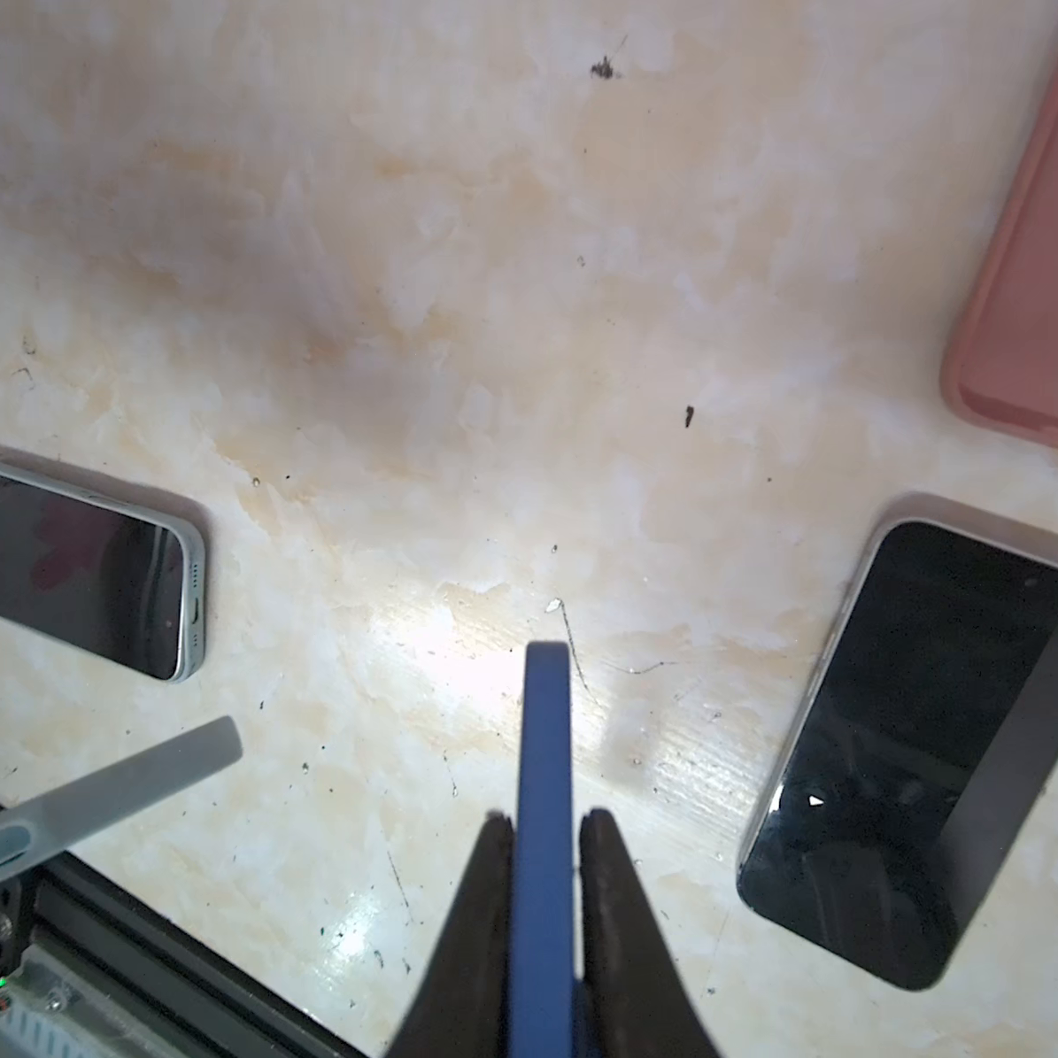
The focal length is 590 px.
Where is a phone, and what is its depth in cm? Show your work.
Position in the image: (85, 566)
Edge pixels: (58, 638), (102, 496)
Size in pixels = sqrt((102 - 58)^2 + (638 - 496)^2) = 149 px
Actual size ≈ 7.5 cm
Depth = focal length * actual size / size in pixels = 590 * 7.5 / 149 = 29.7 cm
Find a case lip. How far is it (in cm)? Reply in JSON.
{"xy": [191, 613], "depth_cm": 27.5}
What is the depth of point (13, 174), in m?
0.283
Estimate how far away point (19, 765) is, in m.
0.331
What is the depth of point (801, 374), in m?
0.200
